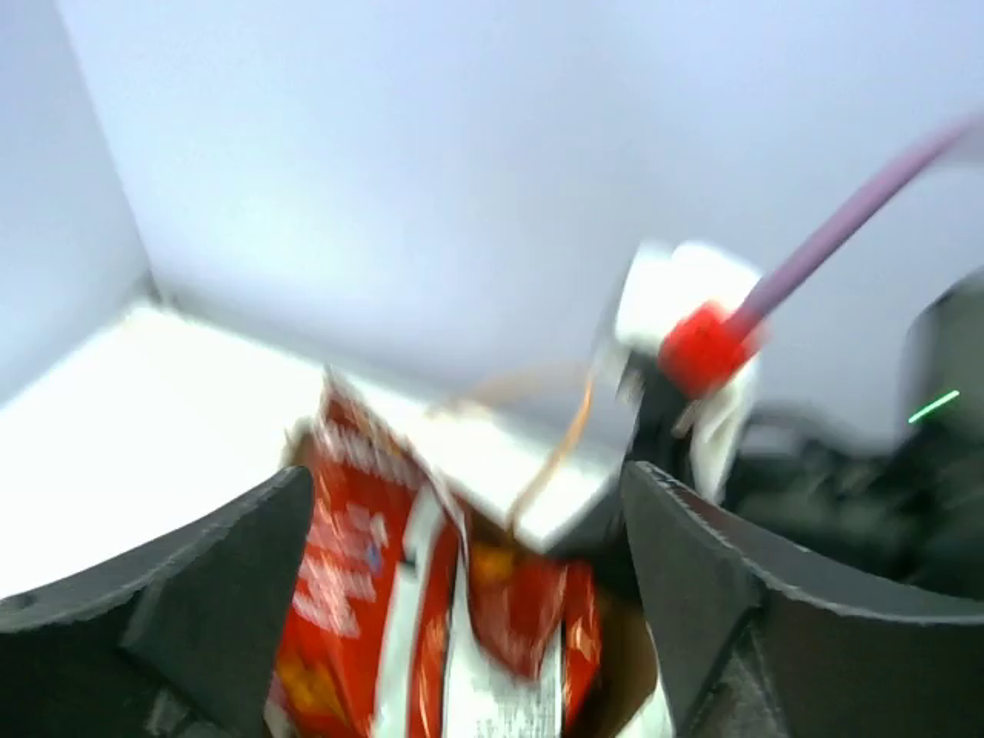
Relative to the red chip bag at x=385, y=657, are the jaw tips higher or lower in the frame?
higher
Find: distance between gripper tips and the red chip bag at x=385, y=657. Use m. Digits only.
0.189
